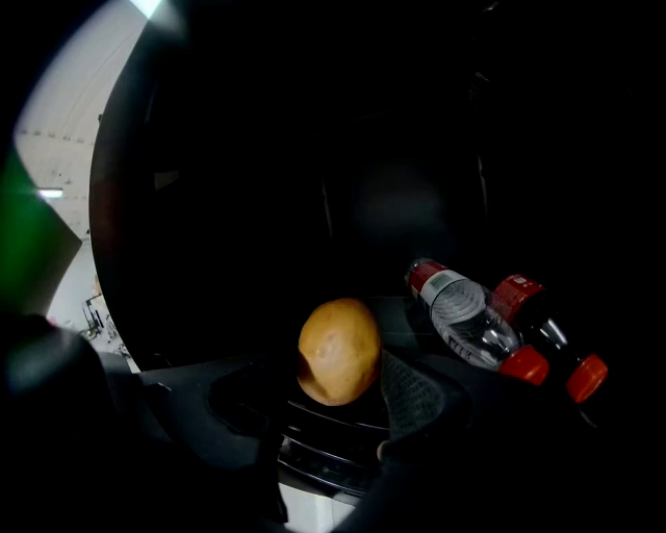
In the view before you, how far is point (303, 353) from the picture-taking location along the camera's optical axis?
91 mm

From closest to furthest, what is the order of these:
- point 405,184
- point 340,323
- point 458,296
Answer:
point 340,323 < point 458,296 < point 405,184

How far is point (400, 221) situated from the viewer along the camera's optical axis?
263 millimetres

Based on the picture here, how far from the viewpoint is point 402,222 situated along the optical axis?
26.2 cm

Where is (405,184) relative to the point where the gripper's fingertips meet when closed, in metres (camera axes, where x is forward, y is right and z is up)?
(0.132, 0.128, 0.196)

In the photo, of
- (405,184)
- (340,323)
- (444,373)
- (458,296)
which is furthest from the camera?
(405,184)

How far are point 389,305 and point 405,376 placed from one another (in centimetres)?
23.7

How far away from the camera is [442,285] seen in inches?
6.30

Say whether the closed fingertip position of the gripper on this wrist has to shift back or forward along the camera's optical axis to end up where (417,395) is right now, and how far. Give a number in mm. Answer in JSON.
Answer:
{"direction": "back", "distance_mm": 52}

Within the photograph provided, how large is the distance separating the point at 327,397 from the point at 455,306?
0.146m

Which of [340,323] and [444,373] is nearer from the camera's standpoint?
[444,373]

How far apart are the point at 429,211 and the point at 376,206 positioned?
0.094 m

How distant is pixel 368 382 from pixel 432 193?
0.924 ft

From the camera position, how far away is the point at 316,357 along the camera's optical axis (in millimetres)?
87

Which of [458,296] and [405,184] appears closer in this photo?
[458,296]

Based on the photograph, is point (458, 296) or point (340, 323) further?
point (458, 296)

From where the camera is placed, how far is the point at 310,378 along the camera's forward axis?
0.086m

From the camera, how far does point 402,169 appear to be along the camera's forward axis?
0.763 feet

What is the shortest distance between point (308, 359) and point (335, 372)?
0.018 m

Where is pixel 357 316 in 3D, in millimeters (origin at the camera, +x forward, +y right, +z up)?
(96, 14, -31)

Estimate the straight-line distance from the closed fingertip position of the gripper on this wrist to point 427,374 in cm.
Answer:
7.0

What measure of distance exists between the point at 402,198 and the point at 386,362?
25.7 centimetres

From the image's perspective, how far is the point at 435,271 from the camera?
0.626ft

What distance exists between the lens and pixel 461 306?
0.133 m

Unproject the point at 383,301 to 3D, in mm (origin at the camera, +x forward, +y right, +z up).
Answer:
(305, 98, -68)

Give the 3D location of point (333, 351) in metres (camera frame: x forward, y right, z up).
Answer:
(0.085, -0.001, -0.049)
